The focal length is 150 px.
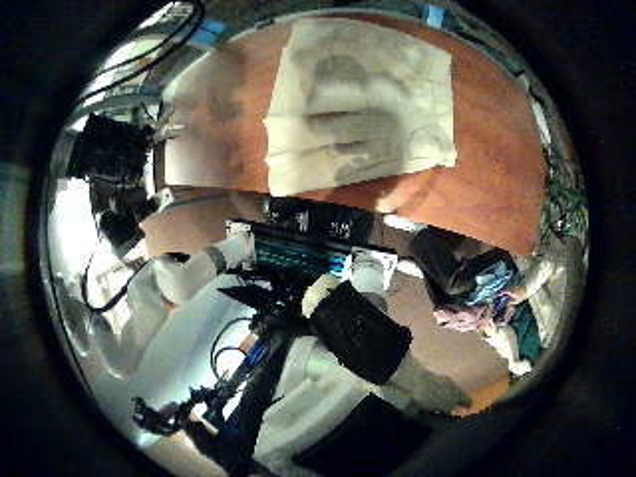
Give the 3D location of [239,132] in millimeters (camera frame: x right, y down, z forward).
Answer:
(-203, -286, 340)

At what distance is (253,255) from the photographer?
1.729 ft

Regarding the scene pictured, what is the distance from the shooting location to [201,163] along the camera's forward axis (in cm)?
42.1

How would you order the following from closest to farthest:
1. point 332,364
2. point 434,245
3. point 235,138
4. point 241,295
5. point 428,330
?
point 332,364, point 235,138, point 241,295, point 434,245, point 428,330

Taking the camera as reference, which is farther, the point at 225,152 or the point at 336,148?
the point at 225,152

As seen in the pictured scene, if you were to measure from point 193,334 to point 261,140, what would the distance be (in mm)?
857

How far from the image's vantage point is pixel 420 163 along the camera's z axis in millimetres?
235

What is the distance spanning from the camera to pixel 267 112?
0.288 metres

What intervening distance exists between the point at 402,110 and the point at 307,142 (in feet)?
0.677

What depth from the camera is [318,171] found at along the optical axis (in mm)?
313

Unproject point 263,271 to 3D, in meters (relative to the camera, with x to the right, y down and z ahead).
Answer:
(-0.188, 0.140, 0.549)

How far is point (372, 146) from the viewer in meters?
0.255

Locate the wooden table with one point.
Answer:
[487,140]

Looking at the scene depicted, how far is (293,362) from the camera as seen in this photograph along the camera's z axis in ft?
0.560

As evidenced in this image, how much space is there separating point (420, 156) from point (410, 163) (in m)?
0.026

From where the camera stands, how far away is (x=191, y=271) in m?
0.321

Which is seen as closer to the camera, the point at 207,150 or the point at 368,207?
the point at 368,207

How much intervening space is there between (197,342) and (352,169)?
3.077 ft
